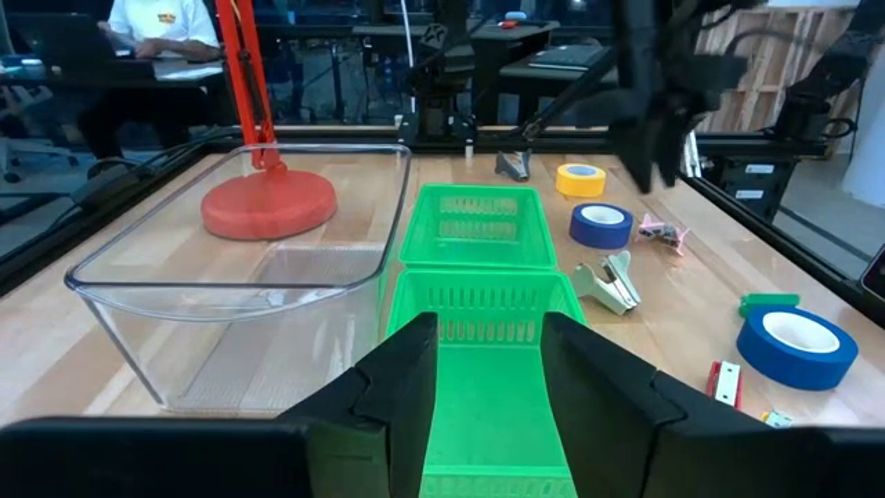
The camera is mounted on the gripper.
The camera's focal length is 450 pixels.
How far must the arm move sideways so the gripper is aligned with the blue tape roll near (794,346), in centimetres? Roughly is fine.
23 cm right

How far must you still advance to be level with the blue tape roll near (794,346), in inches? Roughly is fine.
7 in

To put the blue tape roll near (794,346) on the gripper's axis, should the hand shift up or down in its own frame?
down

